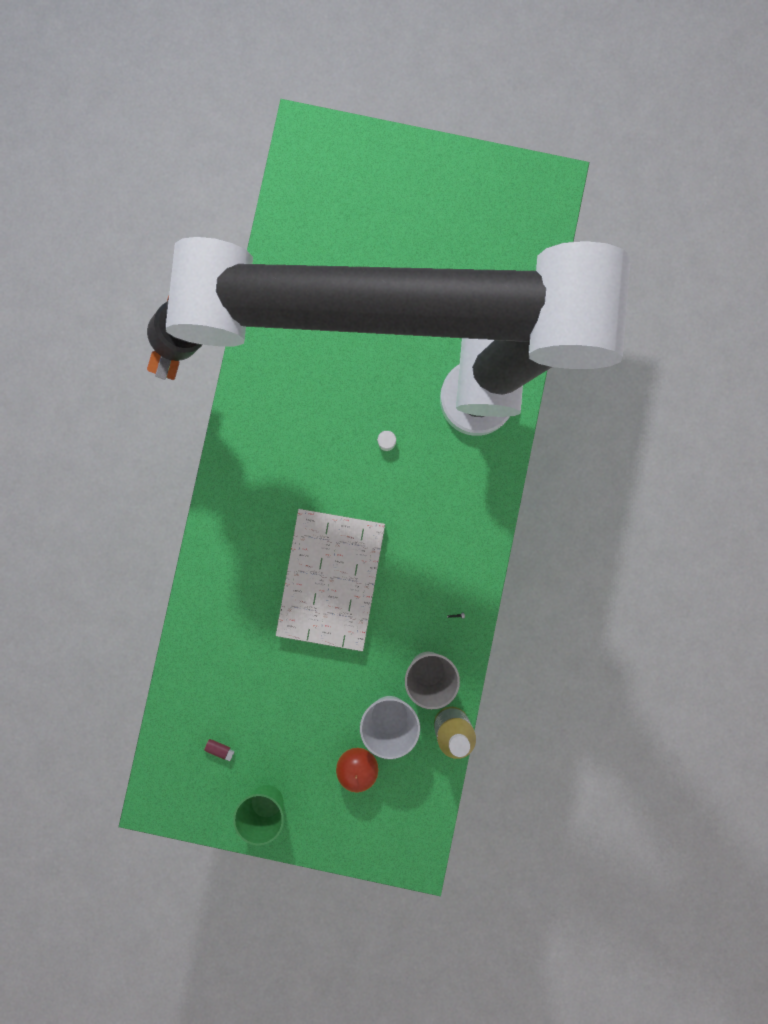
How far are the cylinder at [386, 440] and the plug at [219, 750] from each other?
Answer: 0.57 metres
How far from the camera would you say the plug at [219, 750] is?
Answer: 1.22 metres
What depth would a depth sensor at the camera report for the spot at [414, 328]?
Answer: 0.81 metres
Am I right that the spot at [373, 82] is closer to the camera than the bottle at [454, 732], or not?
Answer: no
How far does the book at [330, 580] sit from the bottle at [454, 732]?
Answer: 0.31 metres
